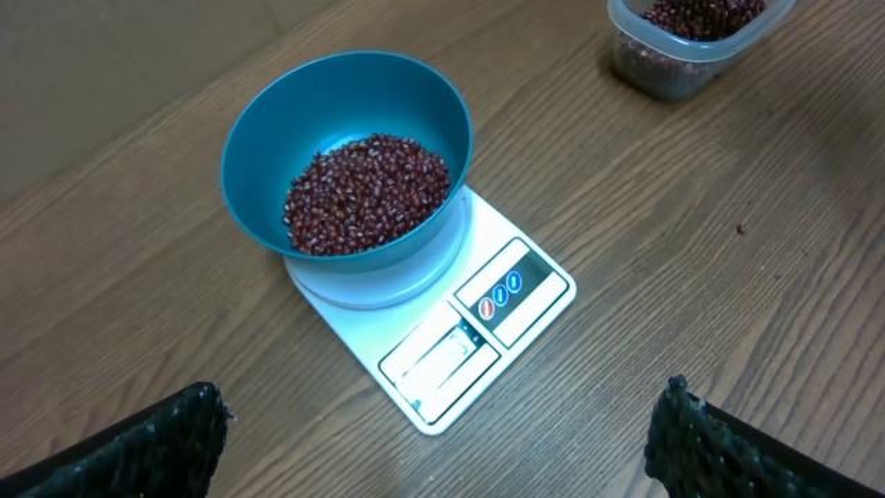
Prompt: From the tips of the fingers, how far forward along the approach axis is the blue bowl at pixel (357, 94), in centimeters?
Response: 29.9 cm in the pointing direction.

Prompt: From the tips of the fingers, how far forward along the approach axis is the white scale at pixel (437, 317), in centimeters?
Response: 19.6 cm in the pointing direction.

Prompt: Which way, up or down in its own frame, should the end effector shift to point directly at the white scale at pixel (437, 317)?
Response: Move down.

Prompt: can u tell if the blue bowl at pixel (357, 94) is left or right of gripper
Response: left

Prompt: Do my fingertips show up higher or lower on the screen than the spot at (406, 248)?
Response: In the picture, the fingertips appear lower than the spot at (406, 248).

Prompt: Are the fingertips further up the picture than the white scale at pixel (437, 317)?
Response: No.

